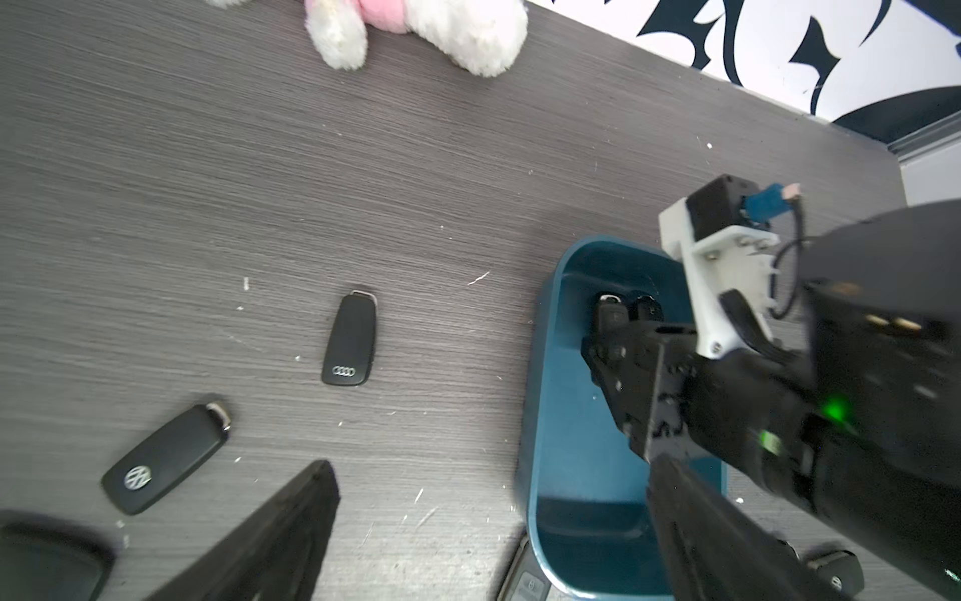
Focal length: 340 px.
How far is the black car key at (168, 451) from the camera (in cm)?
21.4
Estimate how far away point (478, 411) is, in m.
0.290
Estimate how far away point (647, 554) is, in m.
0.267
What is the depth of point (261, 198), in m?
0.280
